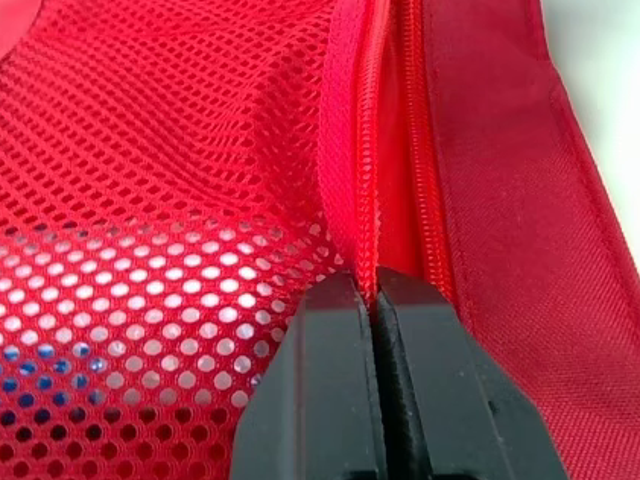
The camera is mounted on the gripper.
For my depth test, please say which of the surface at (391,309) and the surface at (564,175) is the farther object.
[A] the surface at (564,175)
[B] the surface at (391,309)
A
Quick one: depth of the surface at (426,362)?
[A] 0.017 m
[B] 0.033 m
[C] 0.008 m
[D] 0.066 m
D
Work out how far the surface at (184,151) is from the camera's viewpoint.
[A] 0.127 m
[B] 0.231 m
A
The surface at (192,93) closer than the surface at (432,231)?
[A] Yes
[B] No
B
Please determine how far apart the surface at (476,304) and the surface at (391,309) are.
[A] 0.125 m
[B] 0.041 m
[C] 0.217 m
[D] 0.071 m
B
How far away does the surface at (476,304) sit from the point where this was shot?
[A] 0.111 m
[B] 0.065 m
A
